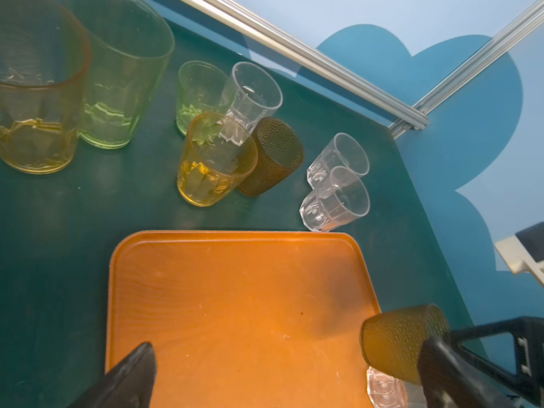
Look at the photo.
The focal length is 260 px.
Right or left — which way should the gripper go to back away from the amber tumbler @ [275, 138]? Return JSON.
Answer:
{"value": "right"}
Judging by the camera view, is the orange tray @ [249, 307] farther away than 10 cm from the gripper's fingertips, straight-line? Return JSON.
Answer:
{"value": true}
In screen terms, is the amber tumbler up or down from the orange tray @ [249, 307]? Return JSON.
Answer:
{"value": "up"}
